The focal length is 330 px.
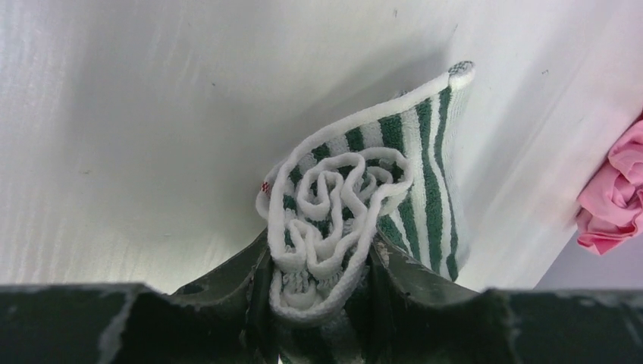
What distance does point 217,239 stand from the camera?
139mm

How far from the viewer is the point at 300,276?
0.10 m

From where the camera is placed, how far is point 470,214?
0.28 metres

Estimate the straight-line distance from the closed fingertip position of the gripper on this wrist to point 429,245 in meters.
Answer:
0.09

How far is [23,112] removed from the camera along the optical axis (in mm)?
84

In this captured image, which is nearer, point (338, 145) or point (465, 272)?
point (338, 145)

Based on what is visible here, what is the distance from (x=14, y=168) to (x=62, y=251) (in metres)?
0.03

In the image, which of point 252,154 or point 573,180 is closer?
point 252,154

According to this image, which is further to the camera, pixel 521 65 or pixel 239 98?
pixel 521 65

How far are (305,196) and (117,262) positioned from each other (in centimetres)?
7.2

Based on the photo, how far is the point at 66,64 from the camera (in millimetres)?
84

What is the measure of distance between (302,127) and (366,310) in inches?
3.18

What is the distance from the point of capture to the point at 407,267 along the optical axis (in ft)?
0.29

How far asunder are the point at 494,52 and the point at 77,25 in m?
0.20

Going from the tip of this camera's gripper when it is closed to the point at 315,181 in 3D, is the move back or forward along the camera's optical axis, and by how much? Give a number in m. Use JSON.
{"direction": "back", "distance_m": 0.021}

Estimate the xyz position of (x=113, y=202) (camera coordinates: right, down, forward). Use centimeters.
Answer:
(-7.0, 0.6, 10.7)

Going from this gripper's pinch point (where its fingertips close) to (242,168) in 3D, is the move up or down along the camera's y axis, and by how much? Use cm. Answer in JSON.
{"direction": "up", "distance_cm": 2.4}

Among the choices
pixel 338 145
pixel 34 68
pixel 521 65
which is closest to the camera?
pixel 34 68

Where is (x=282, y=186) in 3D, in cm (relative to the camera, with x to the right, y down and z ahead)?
(-1.7, 0.1, 12.3)

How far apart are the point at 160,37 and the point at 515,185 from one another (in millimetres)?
317

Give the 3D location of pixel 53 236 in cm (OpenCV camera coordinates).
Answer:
(-8.6, 1.7, 10.2)

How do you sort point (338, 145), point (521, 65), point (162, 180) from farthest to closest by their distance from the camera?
1. point (521, 65)
2. point (338, 145)
3. point (162, 180)

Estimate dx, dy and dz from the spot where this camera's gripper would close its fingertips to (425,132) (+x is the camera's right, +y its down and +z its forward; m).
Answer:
(0.048, -0.042, 0.004)

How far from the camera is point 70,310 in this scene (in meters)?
0.03

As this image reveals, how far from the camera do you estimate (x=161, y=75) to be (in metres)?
0.10

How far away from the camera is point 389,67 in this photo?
0.15 meters

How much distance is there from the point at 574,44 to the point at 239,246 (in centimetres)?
28.0
